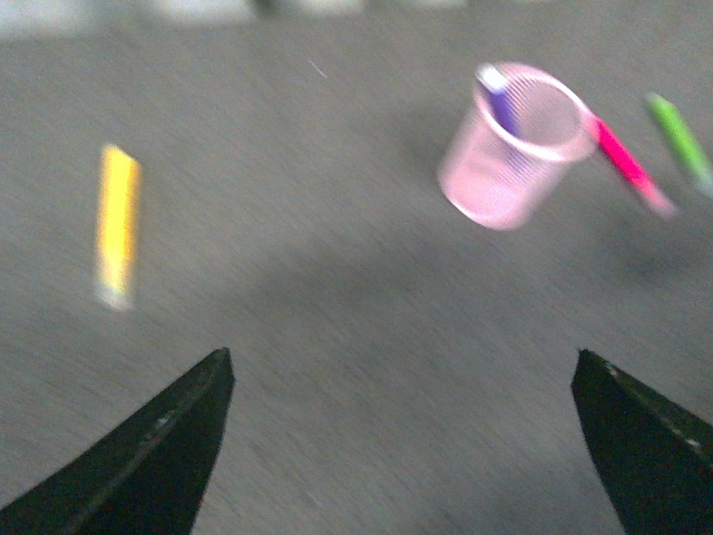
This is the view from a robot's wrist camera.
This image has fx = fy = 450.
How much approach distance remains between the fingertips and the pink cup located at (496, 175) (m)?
0.261 m
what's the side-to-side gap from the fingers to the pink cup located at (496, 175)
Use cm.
Right 10.1 cm
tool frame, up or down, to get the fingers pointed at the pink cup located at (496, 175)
Down
